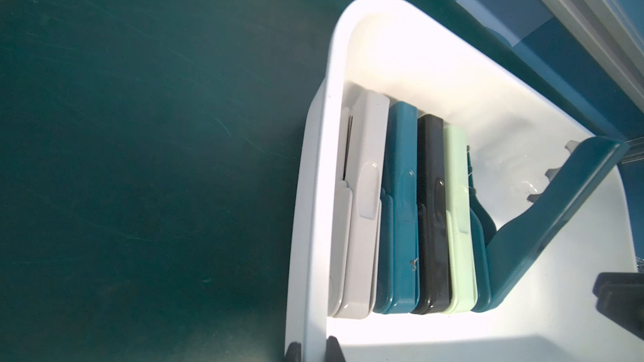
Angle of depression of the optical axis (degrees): 61
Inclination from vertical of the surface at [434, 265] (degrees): 83
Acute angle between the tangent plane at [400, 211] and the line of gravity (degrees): 83
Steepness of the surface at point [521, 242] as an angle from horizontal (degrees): 85
